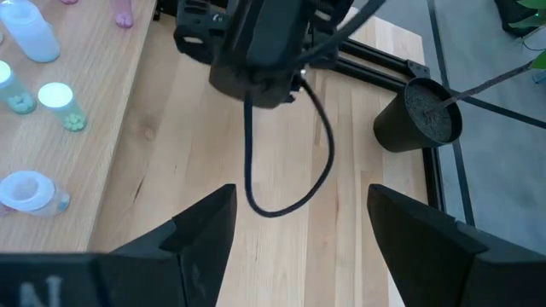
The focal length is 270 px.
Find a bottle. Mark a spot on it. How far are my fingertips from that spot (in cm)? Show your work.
Where the fingertips would meet: at (302, 199), depth ≈ 10.9 cm
Bottle: at (29, 29), depth ≈ 27.8 cm
Ahead = object depth − fingertip depth = 27.8 − 10.9 = 16.9 cm
Right of the fingertips ≈ -26.5 cm
Down from the fingertips ≈ -14.6 cm
Total distance = √(ahead² + right² + down²) = √(16.9² + (-26.5)² + (-14.6)²) = 34.7 cm
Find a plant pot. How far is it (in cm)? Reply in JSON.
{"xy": [401, 136], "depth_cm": 46.4}
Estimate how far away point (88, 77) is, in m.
0.33
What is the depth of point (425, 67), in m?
0.62
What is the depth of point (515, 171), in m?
2.07
